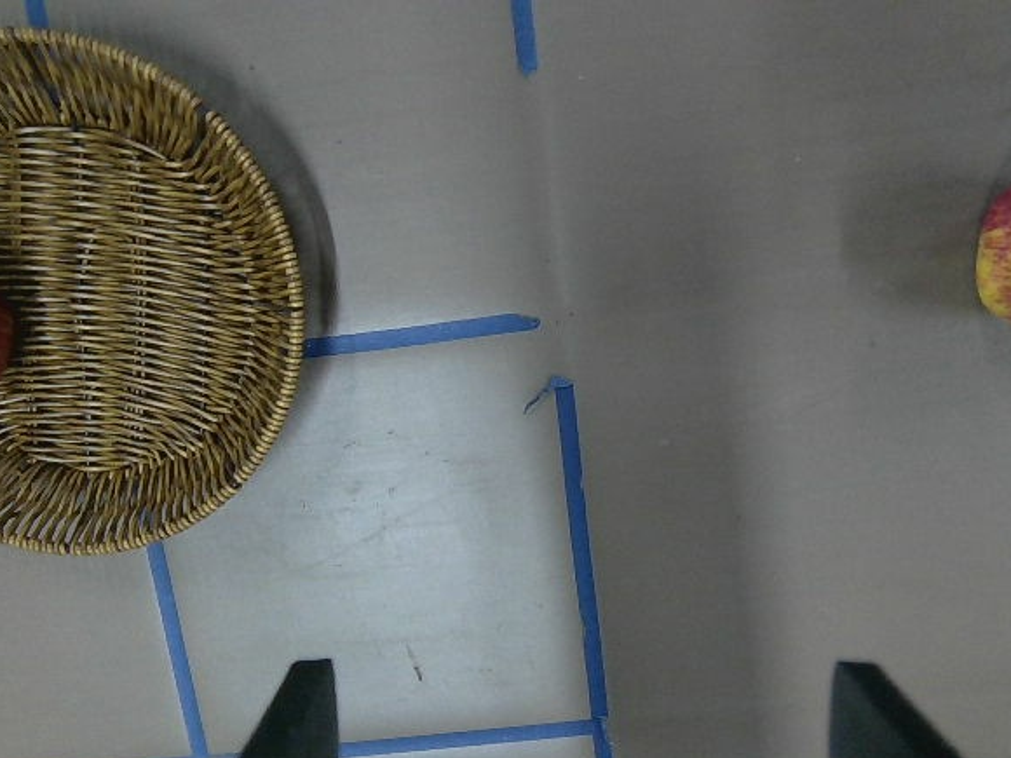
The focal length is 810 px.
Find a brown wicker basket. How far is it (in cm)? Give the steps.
Location: (101, 196)
Opposite edges: (120, 51), (120, 549)
Size in the image = 549 - 51 = 498 px
Real size ≈ 24.0 cm
Distance = focal length · real size / size in the image = 810 · 24.0 / 498 = 39.0 cm
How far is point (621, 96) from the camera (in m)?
0.40
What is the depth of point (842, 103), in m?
0.40
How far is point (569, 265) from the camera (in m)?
0.41
